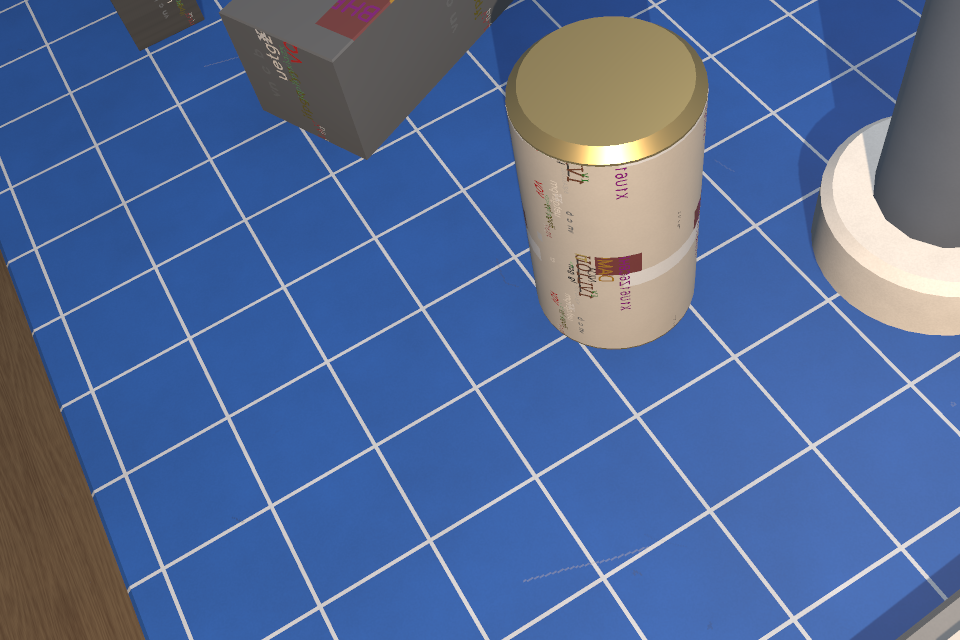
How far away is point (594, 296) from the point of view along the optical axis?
1.232 feet

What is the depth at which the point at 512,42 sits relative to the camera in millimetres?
515

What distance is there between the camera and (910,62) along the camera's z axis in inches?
13.37

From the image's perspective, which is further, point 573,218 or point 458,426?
point 458,426

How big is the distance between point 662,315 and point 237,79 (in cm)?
27.2

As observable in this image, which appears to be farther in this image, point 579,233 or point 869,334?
point 869,334

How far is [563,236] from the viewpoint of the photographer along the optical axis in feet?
1.151

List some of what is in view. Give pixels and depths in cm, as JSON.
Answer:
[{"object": "can", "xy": [610, 175], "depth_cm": 31.5}]

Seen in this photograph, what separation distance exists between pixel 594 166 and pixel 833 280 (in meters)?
0.145

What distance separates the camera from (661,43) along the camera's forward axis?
330 mm

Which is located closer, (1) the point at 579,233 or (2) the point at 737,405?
(1) the point at 579,233

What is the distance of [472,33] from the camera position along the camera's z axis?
1.680ft

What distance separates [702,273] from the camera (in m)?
0.425

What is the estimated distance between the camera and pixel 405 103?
490 mm

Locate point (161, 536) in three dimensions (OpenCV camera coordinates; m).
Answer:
(-0.125, 0.085, 0.396)

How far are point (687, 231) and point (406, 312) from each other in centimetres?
13.3

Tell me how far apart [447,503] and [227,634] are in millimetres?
94

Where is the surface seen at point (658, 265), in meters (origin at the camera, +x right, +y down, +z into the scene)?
(0.064, -0.020, 0.363)
